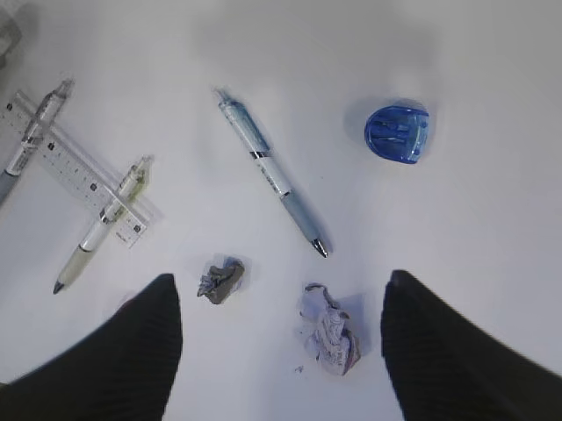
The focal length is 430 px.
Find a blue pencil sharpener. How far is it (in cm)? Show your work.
Position in the image: (397, 129)
Opposite edges: (365, 126), (426, 139)
Size in pixels = √((426 − 365)² + (139 − 126)²) = 62 px
Actual size ≈ 4.1 cm
Depth = focal length × actual size / size in pixels = 430 × 4.1 / 62 = 28.4 cm
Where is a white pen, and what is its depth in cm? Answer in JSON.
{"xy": [133, 181], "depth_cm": 34.6}
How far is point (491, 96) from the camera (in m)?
0.284
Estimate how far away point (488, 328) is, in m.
0.303
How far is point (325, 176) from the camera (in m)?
0.316
